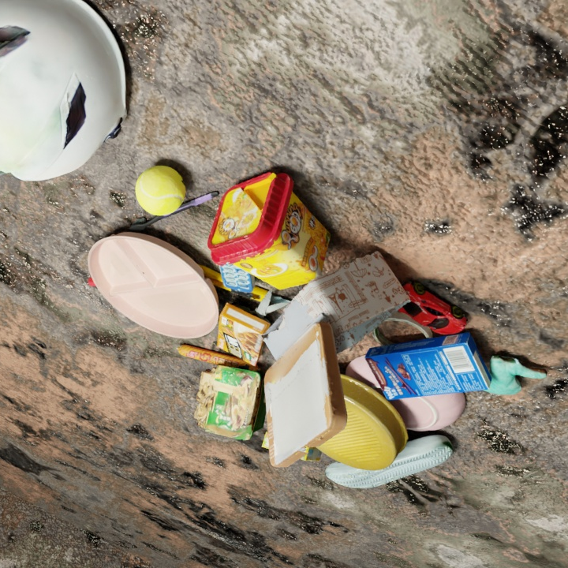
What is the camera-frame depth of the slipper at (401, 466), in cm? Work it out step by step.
Opposite edges: (328, 478), (451, 443)
Real size parallel to the image plane ≈ 22.3 cm
Size in pixels = √((451 − 328)² + (478 − 443)²) = 128 px
Focal length ≈ 720 px
Distance from the camera = focal length × real size ÷ size in pixels = 720 × 22.3 ÷ 128 = 125.4 cm
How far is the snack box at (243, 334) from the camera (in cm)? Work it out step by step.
Opposite edges: (218, 323), (263, 344)
Real size parallel to the image plane ≈ 8.0 cm
Size in pixels = √((263 − 218)² + (344 − 323)²) = 50 px
Distance from the camera = focal length × real size ÷ size in pixels = 720 × 8.0 ÷ 50 = 115.2 cm
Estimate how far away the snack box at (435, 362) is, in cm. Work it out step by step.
Opposite edges: (374, 377), (482, 360)
Real size parallel to the image plane ≈ 15.4 cm
Size in pixels = √((482 − 374)² + (377 − 360)²) = 109 px
Distance from the camera = focal length × real size ÷ size in pixels = 720 × 15.4 ÷ 109 = 101.7 cm
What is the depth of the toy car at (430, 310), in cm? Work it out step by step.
Opposite edges: (402, 286), (465, 326)
Real size parallel to the image plane ≈ 9.9 cm
Size in pixels = √((465 − 402)² + (326 − 286)²) = 75 px
Distance from the camera = focal length × real size ÷ size in pixels = 720 × 9.9 ÷ 75 = 95.0 cm
